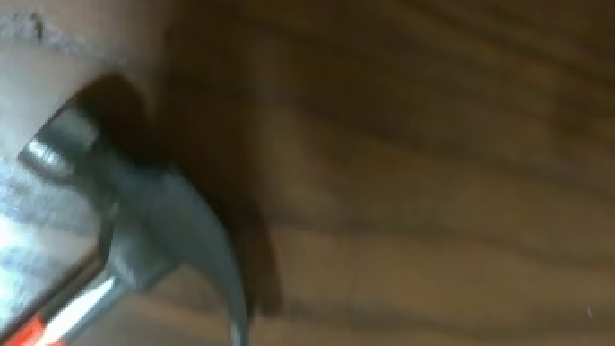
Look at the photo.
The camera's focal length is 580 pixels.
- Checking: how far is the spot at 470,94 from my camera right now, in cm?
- Approximately 12.7 centimeters
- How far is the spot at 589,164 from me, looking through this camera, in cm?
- Approximately 13.7 centimeters
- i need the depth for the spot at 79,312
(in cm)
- Approximately 11.8 centimeters
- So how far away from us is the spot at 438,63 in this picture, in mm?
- Approximately 123 millimeters
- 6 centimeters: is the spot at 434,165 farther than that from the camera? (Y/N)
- Y
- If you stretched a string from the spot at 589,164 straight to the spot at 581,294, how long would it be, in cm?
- Approximately 3.5 centimeters
